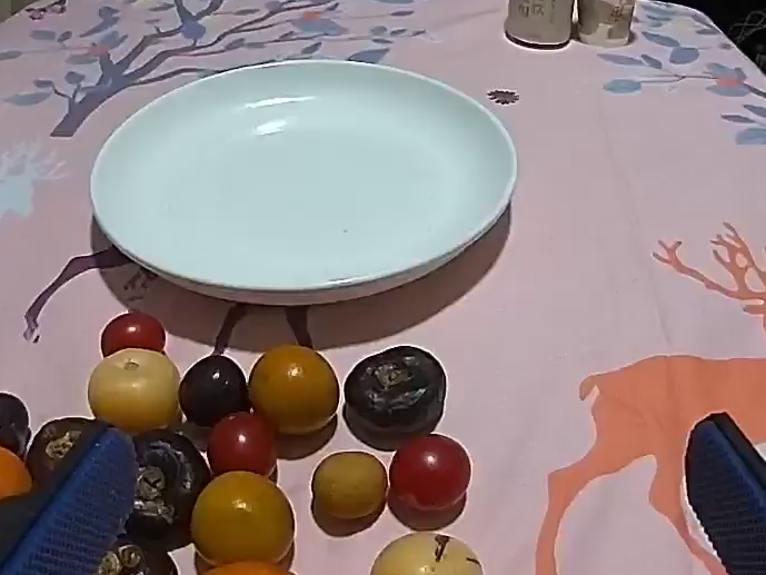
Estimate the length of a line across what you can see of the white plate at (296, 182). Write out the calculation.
Real span ≈ 25.2 cm
Opposite edges: (90, 182), (514, 182)
Apparent span = 514 - 90 = 424 px
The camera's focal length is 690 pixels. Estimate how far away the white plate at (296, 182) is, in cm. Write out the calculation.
Distance from the camera = focal length · real span / apparent span = 690 · 25.2 / 424 = 41.0 cm
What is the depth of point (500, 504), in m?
0.26
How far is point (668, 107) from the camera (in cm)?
55.0
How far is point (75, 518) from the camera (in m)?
0.08
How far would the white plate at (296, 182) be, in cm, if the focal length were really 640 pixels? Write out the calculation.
Distance from the camera = focal length · real span / apparent span = 640 · 25.2 / 424 = 38.0 cm
